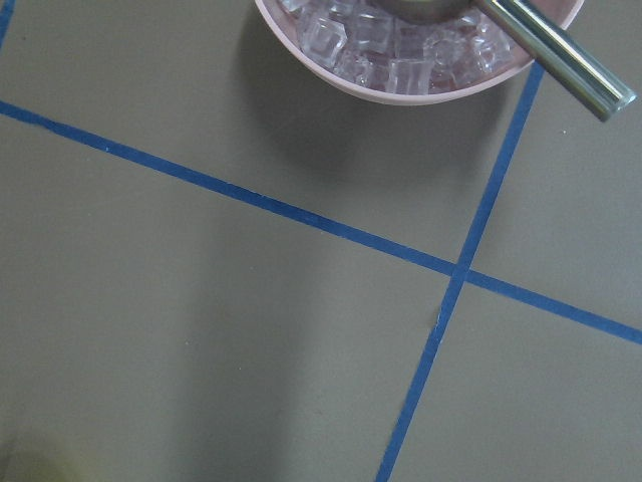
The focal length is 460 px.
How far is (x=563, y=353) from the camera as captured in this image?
353 mm

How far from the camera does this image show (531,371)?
0.354 m

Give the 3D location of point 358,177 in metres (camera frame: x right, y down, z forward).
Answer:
(0.028, -0.048, 0.355)

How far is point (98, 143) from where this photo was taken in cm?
36.2

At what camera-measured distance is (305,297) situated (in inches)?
14.16

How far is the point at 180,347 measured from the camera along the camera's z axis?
0.365 meters

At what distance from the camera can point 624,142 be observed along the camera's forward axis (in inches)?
13.61

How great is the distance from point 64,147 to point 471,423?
383mm

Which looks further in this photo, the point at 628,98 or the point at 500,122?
the point at 500,122

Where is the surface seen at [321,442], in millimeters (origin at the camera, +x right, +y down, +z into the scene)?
(-1, 159, 363)

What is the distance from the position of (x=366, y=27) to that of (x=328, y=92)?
6.2 cm

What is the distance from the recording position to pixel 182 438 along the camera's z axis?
36.7 centimetres

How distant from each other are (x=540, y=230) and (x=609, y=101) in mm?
139

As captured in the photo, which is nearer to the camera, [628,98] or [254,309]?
[628,98]

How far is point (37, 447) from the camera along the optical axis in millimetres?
372

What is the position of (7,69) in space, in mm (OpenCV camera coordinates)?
(-248, -134, 364)

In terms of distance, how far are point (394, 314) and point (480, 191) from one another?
11.4 centimetres

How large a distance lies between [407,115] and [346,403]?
22.6 cm

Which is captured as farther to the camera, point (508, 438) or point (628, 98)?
point (508, 438)

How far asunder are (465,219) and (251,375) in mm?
205

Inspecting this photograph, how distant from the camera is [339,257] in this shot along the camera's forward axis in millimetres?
357
